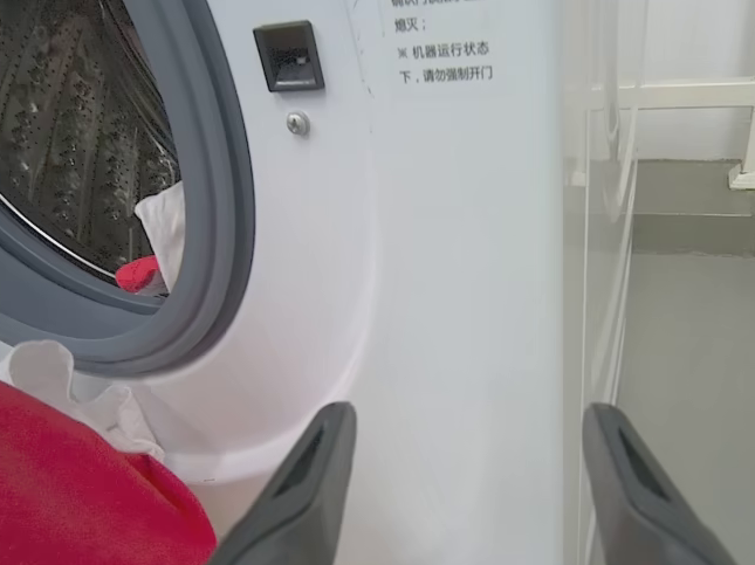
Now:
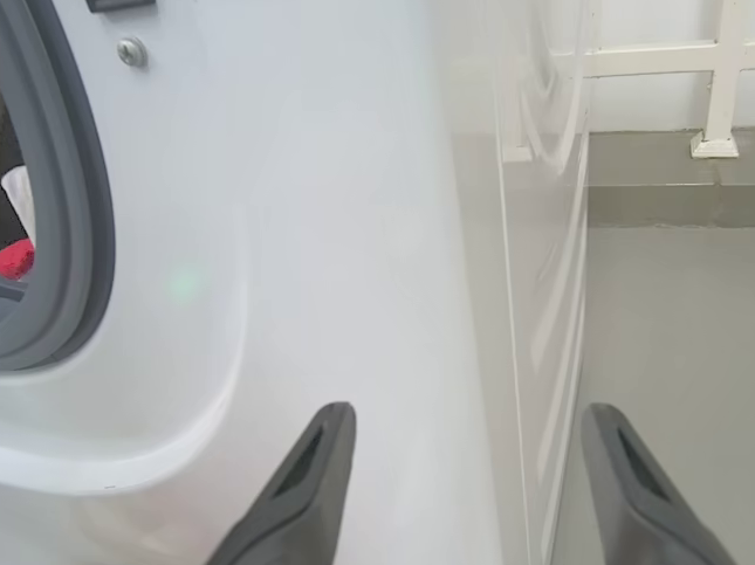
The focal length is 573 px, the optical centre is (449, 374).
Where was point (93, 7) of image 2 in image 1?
[271, 87]
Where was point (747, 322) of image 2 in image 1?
out of view
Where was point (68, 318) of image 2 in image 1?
[196, 330]
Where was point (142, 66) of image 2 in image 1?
[305, 134]
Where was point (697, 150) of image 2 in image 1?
[735, 181]
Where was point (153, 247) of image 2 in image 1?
[285, 276]
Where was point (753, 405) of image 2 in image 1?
out of view
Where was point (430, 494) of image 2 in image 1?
[505, 496]
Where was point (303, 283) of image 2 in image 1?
[422, 314]
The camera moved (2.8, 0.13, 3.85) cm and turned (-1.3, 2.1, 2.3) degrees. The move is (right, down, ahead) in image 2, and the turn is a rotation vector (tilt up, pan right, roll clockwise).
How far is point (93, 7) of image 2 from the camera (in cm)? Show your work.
In image 1: (271, 87)
Lens distortion: too large to triangulate
Depth ≈ 16.4 cm
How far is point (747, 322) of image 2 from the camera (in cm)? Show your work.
In image 1: out of view, so can't triangulate
Depth ≈ 74.8 cm
